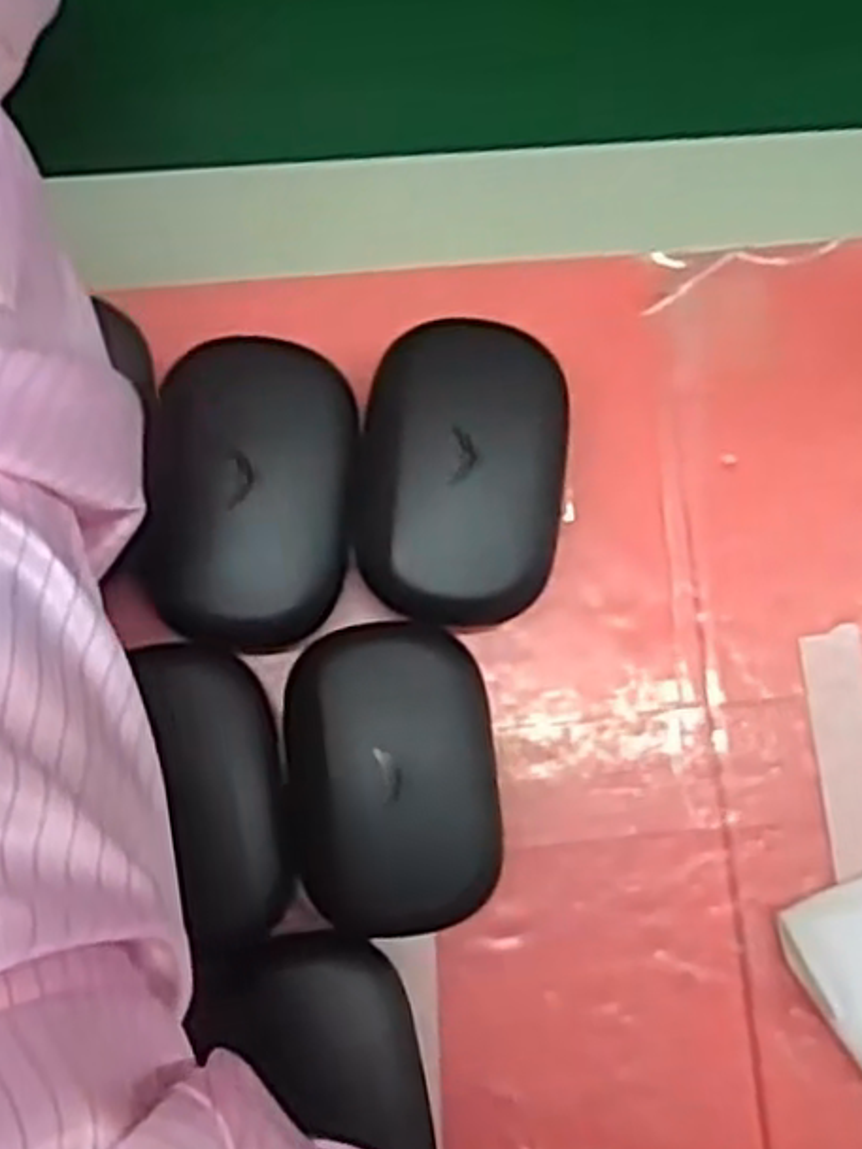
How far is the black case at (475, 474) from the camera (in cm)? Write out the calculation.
Endpoints: (461, 318), (461, 631)
Real size: about 9.1 cm
Size in the image = 631 - 318 = 313 px
Focal length: about 1240 px
Distance from the camera = focal length * real size / size in the image = 1240 * 9.1 / 313 = 36.1 cm
